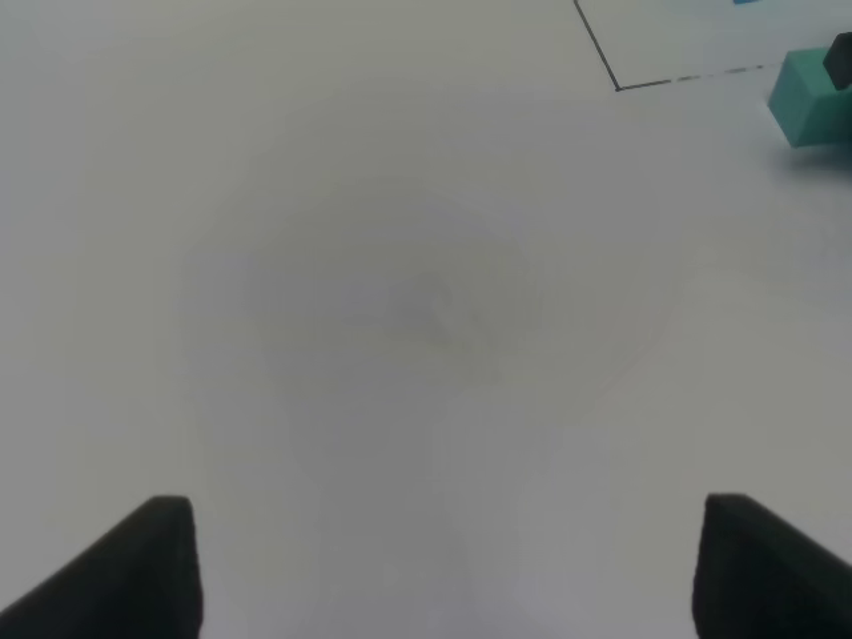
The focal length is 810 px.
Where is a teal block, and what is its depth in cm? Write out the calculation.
Location: (812, 97)
Edge pixels: (810, 49), (810, 145)
Span in pixels = 145 - 49 = 96 px
Actual span ≈ 5.5 cm
Depth = focal length × actual span / span in pixels = 810 × 5.5 / 96 = 46.4 cm
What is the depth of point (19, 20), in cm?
59.4
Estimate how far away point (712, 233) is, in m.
0.446
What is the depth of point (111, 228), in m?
0.472
